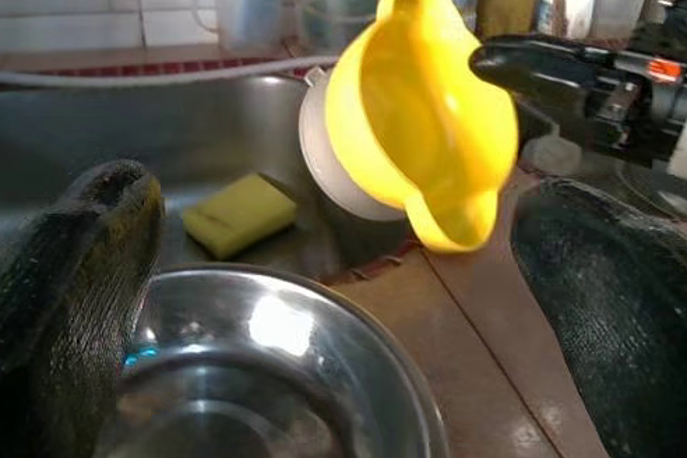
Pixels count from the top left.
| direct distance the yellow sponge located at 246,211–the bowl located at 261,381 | 33.3 centimetres |
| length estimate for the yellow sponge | 9.5 centimetres |
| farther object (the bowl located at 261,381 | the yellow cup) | the yellow cup |
